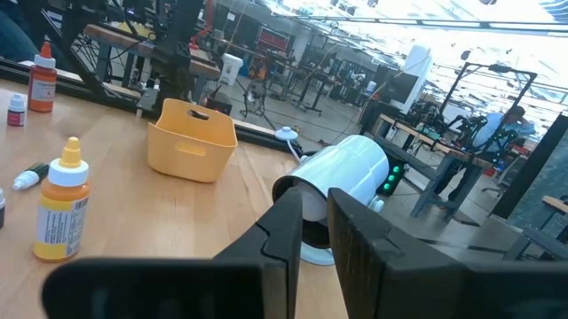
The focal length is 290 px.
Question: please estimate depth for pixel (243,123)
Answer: About 82.7 centimeters.

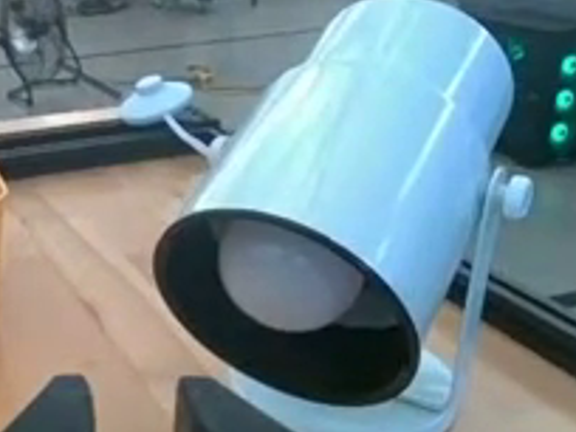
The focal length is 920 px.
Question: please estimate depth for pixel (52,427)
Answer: About 8.3 centimeters.

